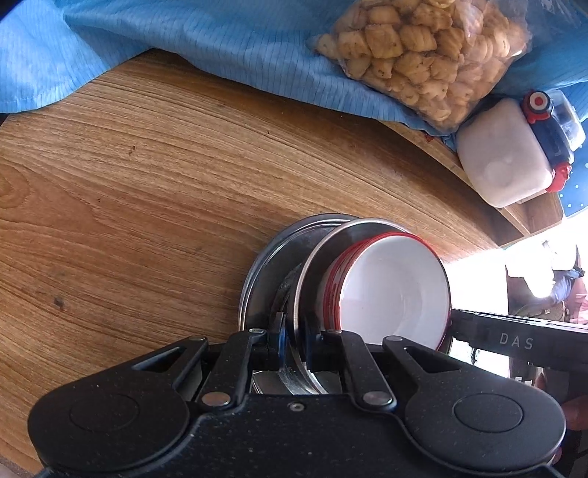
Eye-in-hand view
1. What's the additional depth of pixel (424, 214) compared with pixel (244, 91)?
~6.2 cm
2. What's the camera depth reading for pixel (451, 258)?
~30.7 cm
3. Pixel (178, 33) is less than 40 cm from camera, true?
yes
4. I need to know which is nearer the camera, pixel (478, 154) or pixel (129, 138).
pixel (129, 138)
5. How far away does pixel (434, 334) sit from the point where this was shot?
~15.8 cm
